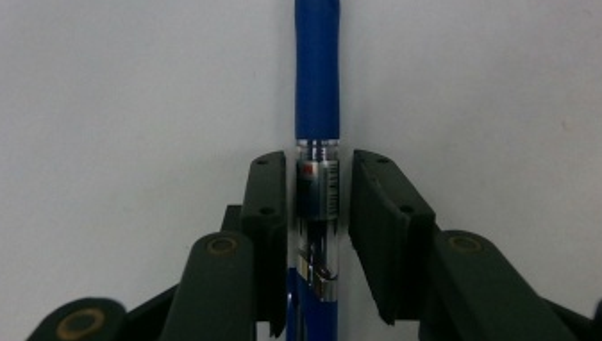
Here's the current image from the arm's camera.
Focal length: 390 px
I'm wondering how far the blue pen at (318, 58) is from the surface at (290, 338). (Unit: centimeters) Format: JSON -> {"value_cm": 6.9}
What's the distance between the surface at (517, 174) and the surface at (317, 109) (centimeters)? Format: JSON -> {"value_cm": 6.6}
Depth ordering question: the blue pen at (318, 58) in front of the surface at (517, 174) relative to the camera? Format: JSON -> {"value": true}
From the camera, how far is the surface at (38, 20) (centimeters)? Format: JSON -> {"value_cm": 10.5}
